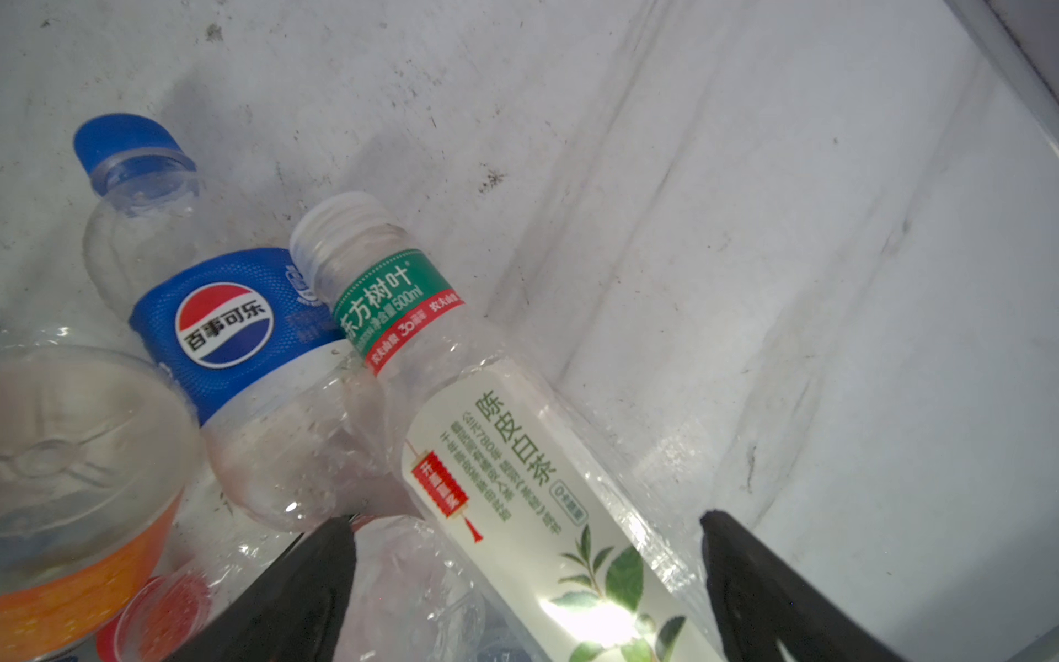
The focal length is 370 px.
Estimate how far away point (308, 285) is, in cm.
13.6
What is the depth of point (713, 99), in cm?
16.1
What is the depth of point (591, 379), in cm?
16.9
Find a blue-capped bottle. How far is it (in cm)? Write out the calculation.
Pixel: (193, 270)
Edges: (101, 116), (349, 510)
Span in pixels = sqrt((349 - 101)**2 + (510 - 116)**2) = 466 px
True span ~ 16.3 cm
Depth = focal length * true span / span in pixels = 370 * 16.3 / 466 = 12.9 cm
